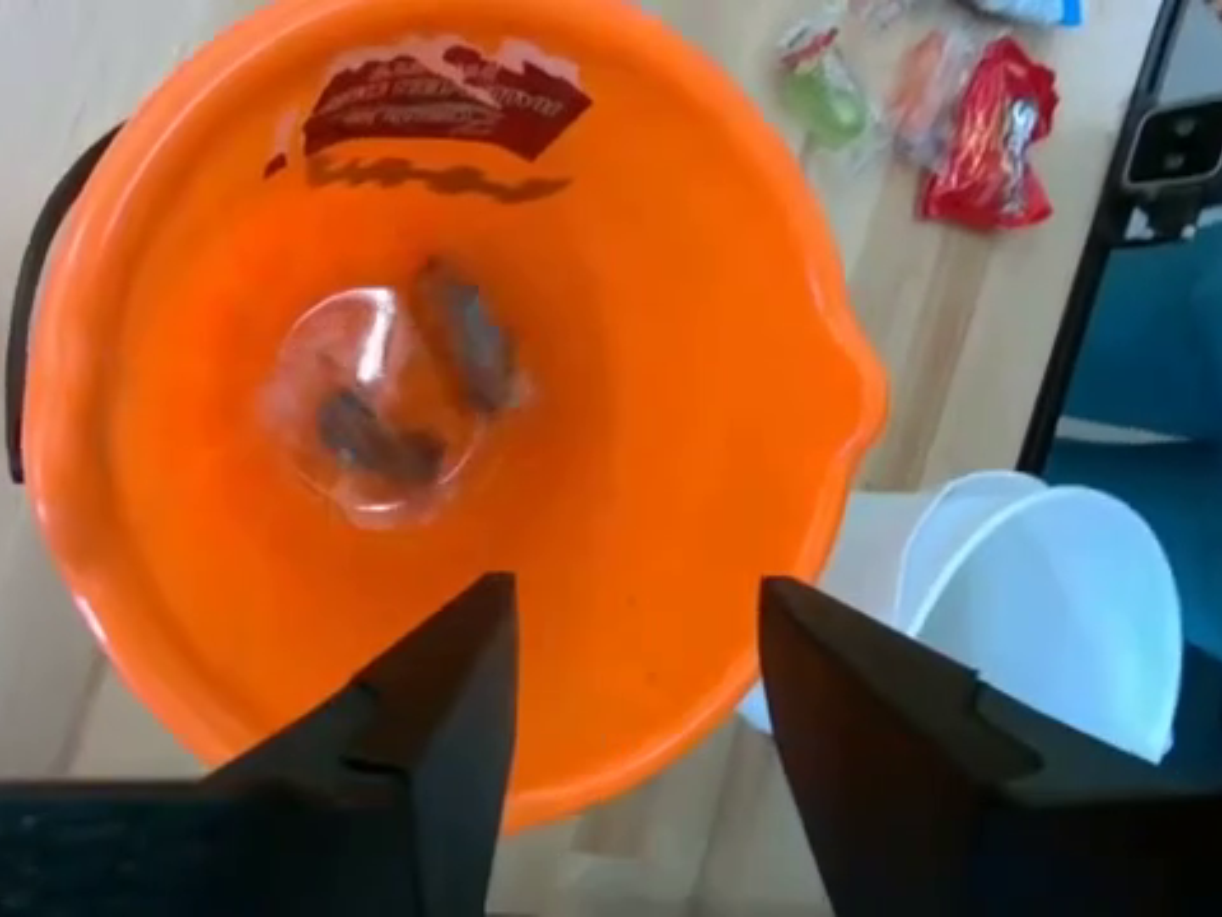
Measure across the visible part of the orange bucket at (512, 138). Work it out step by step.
Actual size: about 16.4 cm
Edges: (41, 298), (848, 479)
Size in pixels = sqrt((848 - 41)^2 + (479 - 298)^2) = 827 px
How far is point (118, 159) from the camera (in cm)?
12.6
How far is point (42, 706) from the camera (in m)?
0.25
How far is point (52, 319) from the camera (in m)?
0.12
